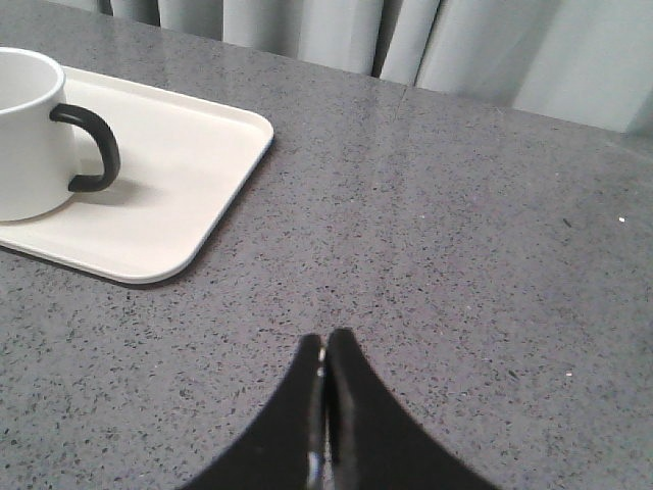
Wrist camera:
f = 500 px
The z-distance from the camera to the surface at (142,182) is 39.5 cm.
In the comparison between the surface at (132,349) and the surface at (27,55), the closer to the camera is the surface at (132,349).
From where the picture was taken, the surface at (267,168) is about 43.1 cm away.
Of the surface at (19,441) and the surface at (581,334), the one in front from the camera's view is the surface at (19,441).
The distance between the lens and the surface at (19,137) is 30.4 cm.
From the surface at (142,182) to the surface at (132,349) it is 15.5 cm.
